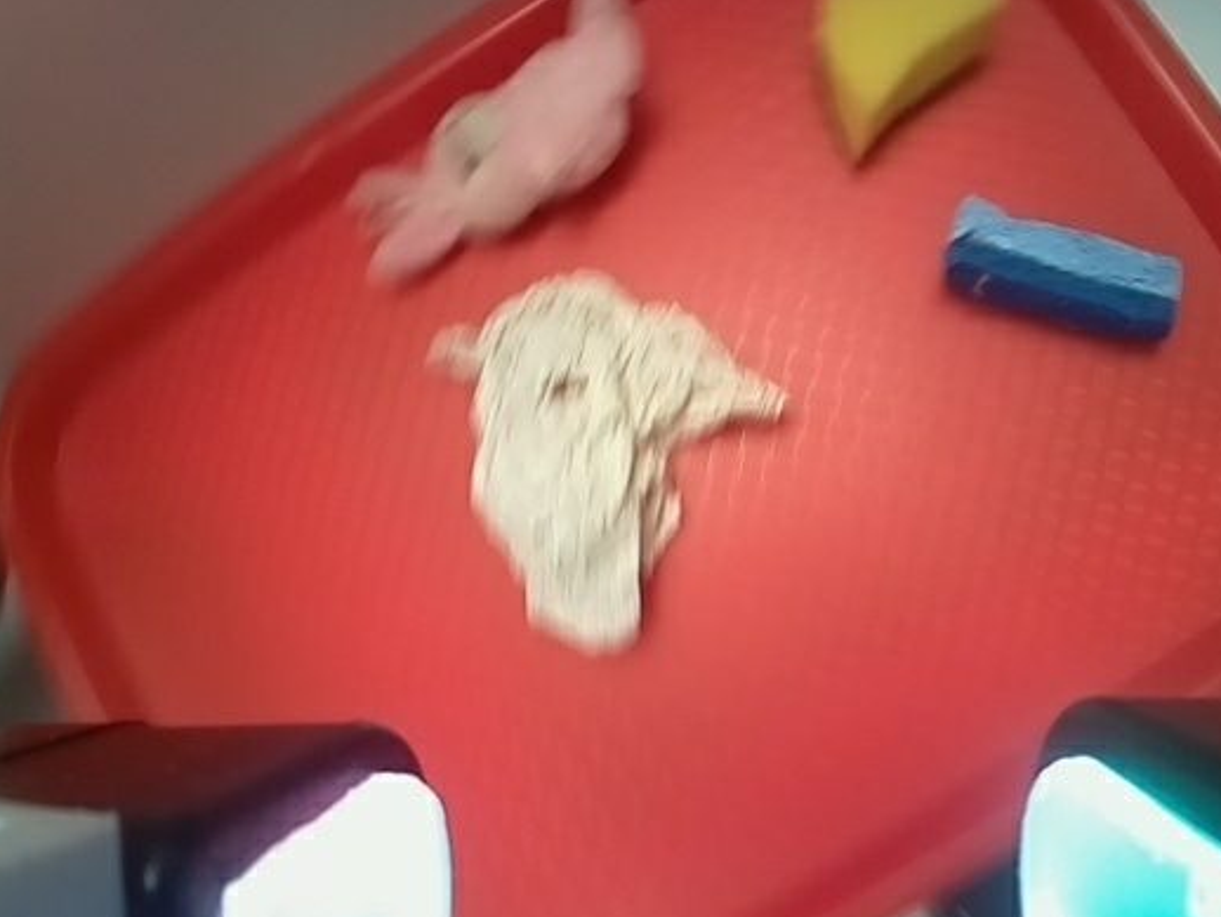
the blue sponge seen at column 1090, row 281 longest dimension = 7 cm.
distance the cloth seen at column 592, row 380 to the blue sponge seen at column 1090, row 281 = 14 cm.
